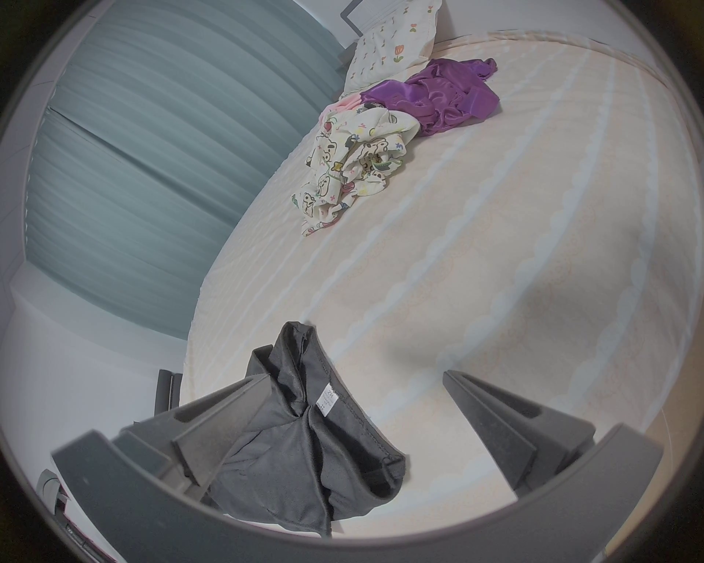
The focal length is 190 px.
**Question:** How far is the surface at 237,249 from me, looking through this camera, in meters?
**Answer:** 0.756 meters.

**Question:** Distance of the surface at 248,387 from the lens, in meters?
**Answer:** 0.072 meters.

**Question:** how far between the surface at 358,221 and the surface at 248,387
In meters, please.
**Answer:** 0.234 meters.

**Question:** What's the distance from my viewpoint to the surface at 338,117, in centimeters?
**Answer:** 28.6 centimeters.

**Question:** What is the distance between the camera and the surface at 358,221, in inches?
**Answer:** 10.2 inches.

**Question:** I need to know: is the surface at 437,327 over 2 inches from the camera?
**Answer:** Yes.

